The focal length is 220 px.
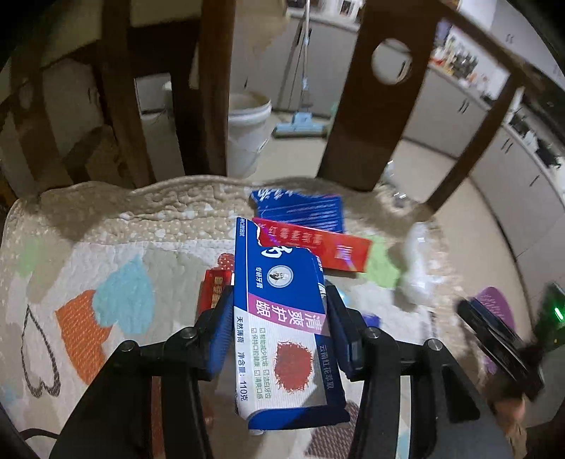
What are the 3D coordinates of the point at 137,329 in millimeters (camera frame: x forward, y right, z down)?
(169, -144, 95)

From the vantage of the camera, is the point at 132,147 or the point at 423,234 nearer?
the point at 132,147

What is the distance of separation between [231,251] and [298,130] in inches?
43.11

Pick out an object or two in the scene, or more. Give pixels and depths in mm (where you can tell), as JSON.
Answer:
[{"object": "long red box", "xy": [318, 247], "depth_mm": 226}, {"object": "cushioned chair seat", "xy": [106, 226], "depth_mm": 228}, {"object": "mop", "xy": [300, 124], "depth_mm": 1125}, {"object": "white bucket", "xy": [247, 120], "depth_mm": 669}, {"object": "blue packet", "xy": [300, 208], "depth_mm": 250}, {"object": "clear plastic bag", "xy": [420, 268]}]

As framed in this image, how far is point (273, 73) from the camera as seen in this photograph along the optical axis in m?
1.086

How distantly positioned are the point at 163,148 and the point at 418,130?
6.317ft

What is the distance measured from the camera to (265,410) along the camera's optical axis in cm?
6.5

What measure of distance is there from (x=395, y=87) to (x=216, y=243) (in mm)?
275

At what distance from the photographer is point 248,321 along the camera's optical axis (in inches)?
3.83

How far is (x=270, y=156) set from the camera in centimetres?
104.7

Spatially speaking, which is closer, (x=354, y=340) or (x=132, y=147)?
(x=354, y=340)

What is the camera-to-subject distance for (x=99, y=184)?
0.689 feet

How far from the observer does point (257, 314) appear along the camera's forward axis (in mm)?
100

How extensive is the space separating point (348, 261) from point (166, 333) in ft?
0.675

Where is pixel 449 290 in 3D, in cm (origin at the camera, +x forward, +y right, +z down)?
(25.0, 25.6, 8.5)

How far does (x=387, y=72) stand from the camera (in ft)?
3.433

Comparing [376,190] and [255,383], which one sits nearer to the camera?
[255,383]

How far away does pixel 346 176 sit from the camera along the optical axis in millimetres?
280
